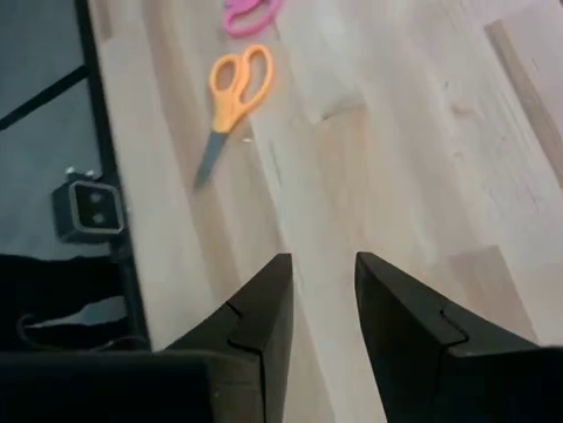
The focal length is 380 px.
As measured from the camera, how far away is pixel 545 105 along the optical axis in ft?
0.740

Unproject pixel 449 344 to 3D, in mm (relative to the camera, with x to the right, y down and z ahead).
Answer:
(27, 21, 60)

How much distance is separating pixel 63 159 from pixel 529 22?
5.995ft

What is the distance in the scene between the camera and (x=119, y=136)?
371mm

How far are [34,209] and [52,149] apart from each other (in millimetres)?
278

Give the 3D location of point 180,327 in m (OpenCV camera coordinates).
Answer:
(-0.084, 0.095, 0.318)

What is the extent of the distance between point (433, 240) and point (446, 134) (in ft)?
0.231

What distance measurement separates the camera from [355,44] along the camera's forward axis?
0.922 ft

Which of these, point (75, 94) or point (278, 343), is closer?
point (278, 343)

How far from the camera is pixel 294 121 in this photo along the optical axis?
29.5cm

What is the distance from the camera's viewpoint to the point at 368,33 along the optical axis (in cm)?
27.8

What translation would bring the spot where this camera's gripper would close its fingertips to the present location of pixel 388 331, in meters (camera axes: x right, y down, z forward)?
(0.010, 0.009, -0.023)

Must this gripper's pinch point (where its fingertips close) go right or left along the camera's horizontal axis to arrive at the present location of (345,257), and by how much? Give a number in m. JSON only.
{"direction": "right", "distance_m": 0.030}

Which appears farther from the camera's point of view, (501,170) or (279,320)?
(501,170)

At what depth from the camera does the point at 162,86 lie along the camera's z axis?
1.168ft

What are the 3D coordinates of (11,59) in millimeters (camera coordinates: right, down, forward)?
(-1354, -762, 1941)

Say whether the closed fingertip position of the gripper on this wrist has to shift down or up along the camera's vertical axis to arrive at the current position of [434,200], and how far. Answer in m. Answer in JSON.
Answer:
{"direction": "up", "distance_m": 0.025}

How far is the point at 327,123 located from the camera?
0.284 meters

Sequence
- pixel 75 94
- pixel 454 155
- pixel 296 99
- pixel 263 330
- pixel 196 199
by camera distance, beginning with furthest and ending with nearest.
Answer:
pixel 75 94
pixel 196 199
pixel 296 99
pixel 454 155
pixel 263 330

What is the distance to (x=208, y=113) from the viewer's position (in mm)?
331

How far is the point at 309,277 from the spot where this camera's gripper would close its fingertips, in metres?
0.170

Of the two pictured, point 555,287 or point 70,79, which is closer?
point 555,287

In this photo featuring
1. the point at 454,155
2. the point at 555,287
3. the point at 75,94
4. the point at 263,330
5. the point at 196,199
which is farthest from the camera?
the point at 75,94

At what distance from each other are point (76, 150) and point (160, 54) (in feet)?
4.940

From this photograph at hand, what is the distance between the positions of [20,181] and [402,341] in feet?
6.939

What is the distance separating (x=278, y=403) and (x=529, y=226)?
210 mm

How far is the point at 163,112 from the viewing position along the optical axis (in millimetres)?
352
